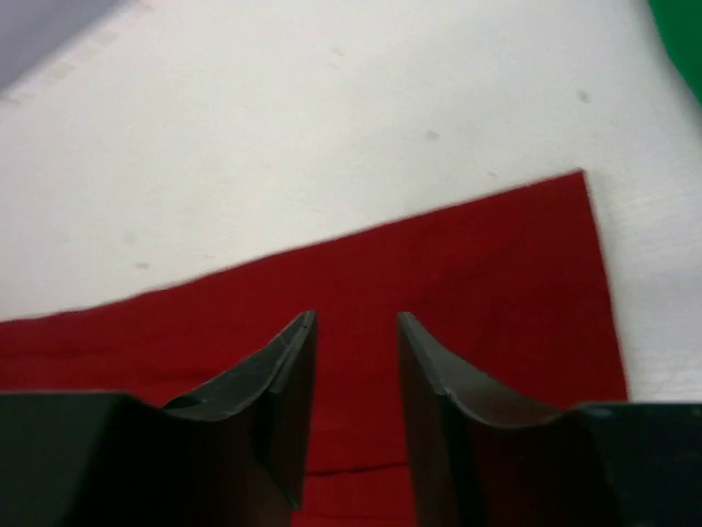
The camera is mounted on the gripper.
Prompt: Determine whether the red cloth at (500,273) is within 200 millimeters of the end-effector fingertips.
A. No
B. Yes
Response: B.

